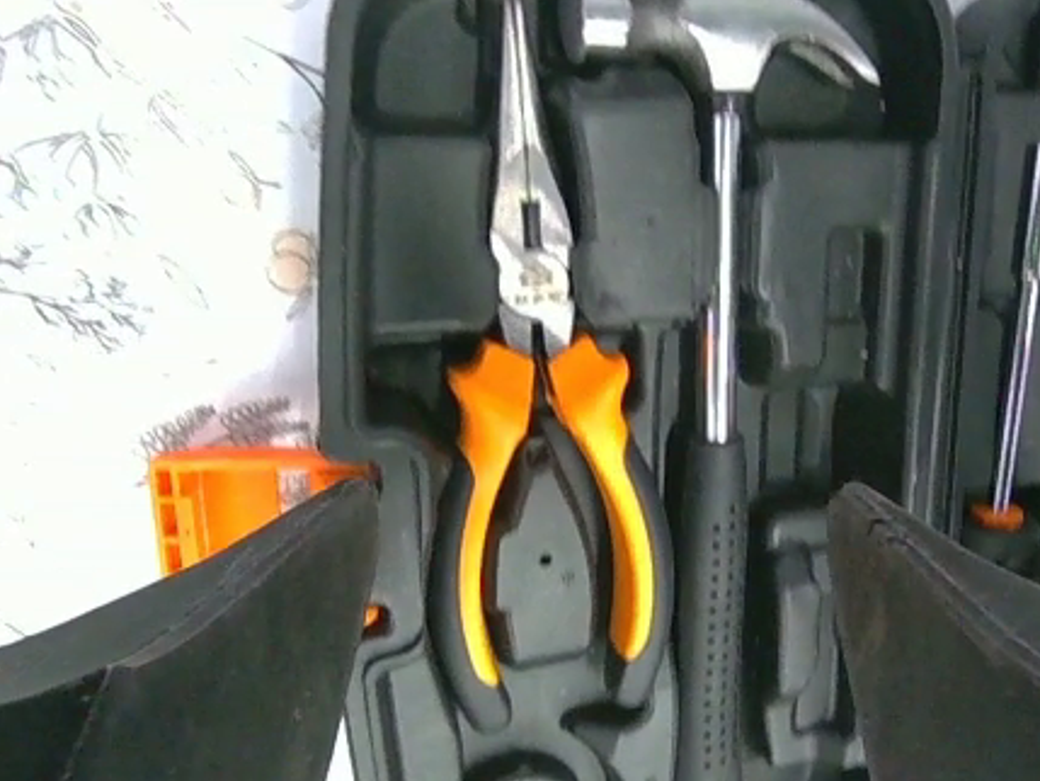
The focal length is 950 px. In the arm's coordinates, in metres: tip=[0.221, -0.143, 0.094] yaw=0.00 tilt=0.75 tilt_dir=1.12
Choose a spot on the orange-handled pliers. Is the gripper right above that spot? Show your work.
Orange-handled pliers: at (600, 415)
Going straight down, the gripper lands at: (500, 417)
Error right in the image: about 0.023 m
Error up in the image: about -0.002 m
Image right, in the arm's axes = (cos(yaw), sin(yaw)) = (cos(0.00), sin(0.00)) = (1.000, 0.000)
Image up, in the arm's axes = (-sin(yaw), cos(yaw)) = (0.000, 1.000)
Move = error right * image right + error up * image up = 0.023 * (1.000, 0.000) + (-0.002) * (0.000, 1.000) = (0.023, -0.002) m
Goal = tip + move = (0.221, -0.143) + (0.023, -0.002) = (0.244, -0.145) m
Length of the move = sqrt(0.023^2 + (-0.002)^2) = 0.023 m
Lined up (within 0.02 m)? 0.023 >= 0.02, so no
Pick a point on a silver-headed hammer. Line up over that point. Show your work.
Silver-headed hammer: at (718, 32)
Going straight down, the gripper lands at: (500, 417)
Error right in the image: about 0.052 m
Error up in the image: about 0.081 m
Image right, in the arm's axes = (cos(yaw), sin(yaw)) = (cos(0.00), sin(0.00)) = (1.000, 0.000)
Image up, in the arm's axes = (-sin(yaw), cos(yaw)) = (0.000, 1.000)
Move = error right * image right + error up * image up = 0.052 * (1.000, 0.000) + 0.081 * (0.000, 1.000) = (0.052, 0.081) m
Goal = tip + move = (0.221, -0.143) + (0.052, 0.081) = (0.273, -0.062) m
Length of the move = sqrt(0.052^2 + 0.081^2) = 0.096 m
Already lined up (within 0.02 m)? 0.096 >= 0.02, so no
